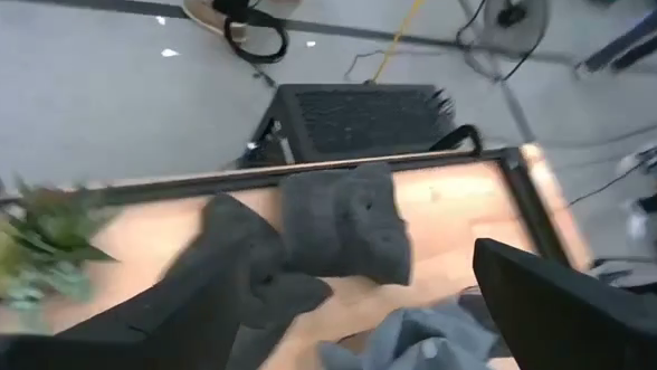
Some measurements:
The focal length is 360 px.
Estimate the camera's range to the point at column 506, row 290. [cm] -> It's roughly 9.0 centimeters from the lens.
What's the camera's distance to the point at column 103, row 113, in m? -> The point at column 103, row 113 sits about 1.362 meters away.
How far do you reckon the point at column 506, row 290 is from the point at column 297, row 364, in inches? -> That's roughly 16.6 inches.
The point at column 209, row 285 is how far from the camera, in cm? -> Its depth is about 7.8 centimeters.
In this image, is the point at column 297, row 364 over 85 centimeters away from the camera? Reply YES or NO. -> NO.
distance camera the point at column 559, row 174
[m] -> Approximately 2.483 meters.
